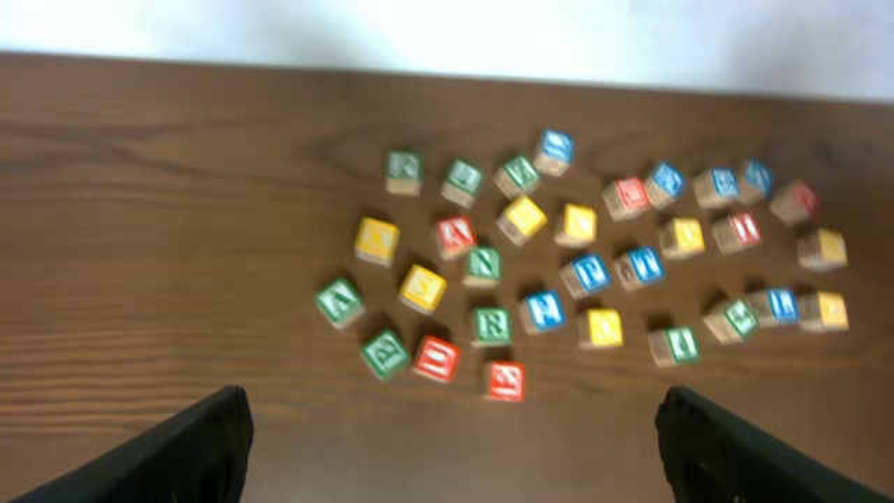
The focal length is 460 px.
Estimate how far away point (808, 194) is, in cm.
51.2
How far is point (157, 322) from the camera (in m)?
0.381
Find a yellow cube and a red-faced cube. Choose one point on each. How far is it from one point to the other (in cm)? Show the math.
Yellow cube: pixel (423, 287), depth ≈ 40.2 cm
Red-faced cube: pixel (436, 363), depth ≈ 38.2 cm
Gap across the image ≈ 6.4 cm
Depth gap = 40.2 - 38.2 = 2.0 cm
Straight-line distance = sqrt(gap across the image^2 + depth gap^2) = sqrt(6.4^2 + 2.0^2) = 6.7 cm
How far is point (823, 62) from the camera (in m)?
0.540
